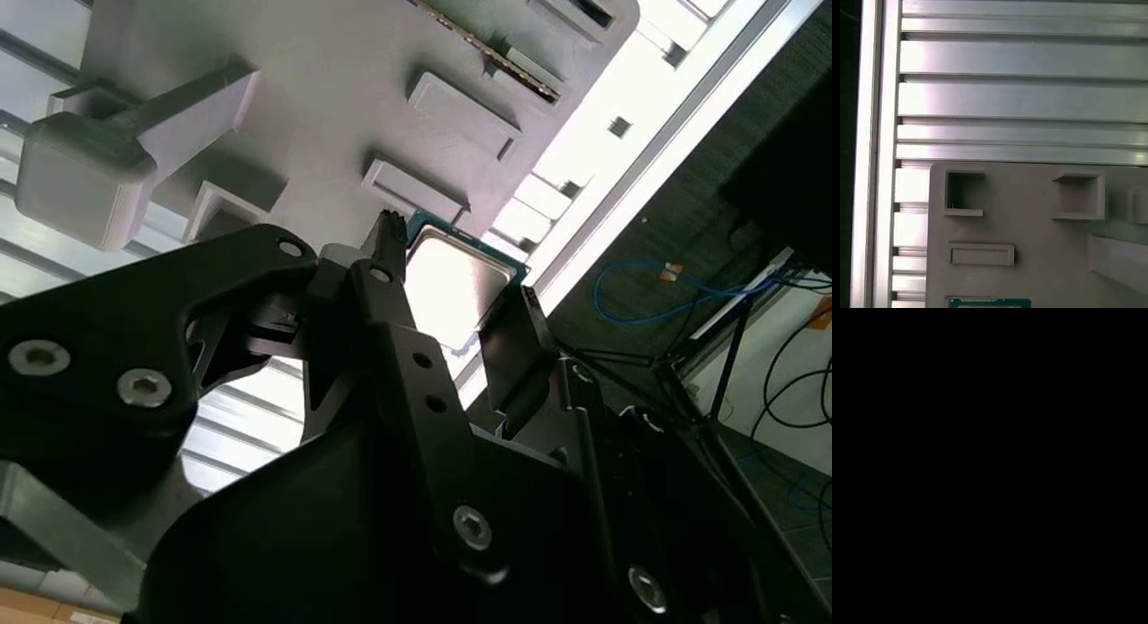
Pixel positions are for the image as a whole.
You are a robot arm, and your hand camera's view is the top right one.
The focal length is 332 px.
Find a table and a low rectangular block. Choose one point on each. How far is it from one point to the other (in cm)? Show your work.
Table: at (1055, 94), depth: about 30.4 cm
Low rectangular block: at (981, 256), depth: about 28.2 cm
Difference in the image plane: about 16.0 cm
Depth difference = 30.4 - 28.2 = 2.2 cm
Straight-line distance = sqrt(difference in the image plane^2 + depth difference^2) = sqrt(16.0^2 + 2.2^2) = 16.2 cm
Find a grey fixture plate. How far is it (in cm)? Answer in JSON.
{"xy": [1038, 280], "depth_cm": 29.1}
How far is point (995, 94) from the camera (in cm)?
30.4
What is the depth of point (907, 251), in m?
0.302
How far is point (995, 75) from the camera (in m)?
0.306
